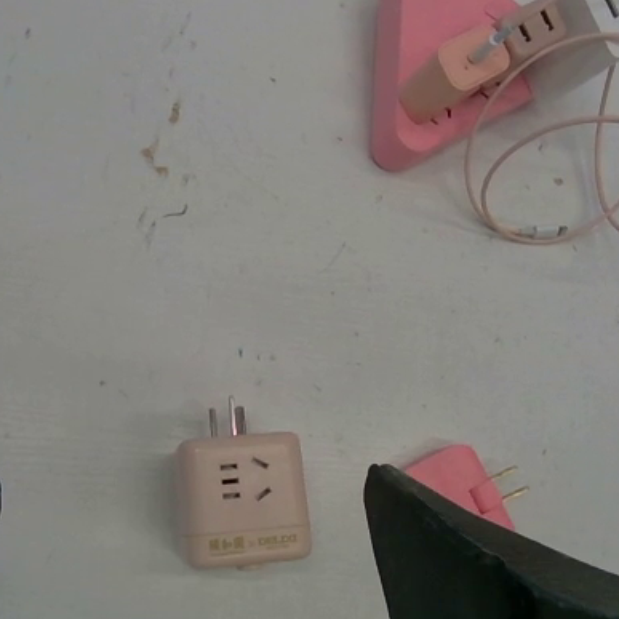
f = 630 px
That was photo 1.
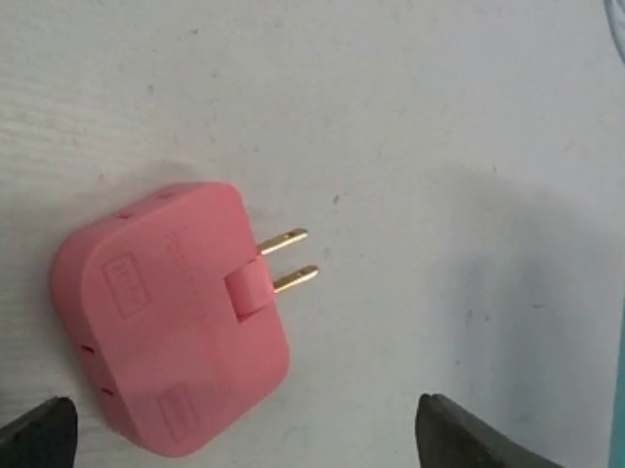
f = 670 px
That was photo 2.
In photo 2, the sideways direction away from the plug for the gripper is right.
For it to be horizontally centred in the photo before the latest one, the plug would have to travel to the left.
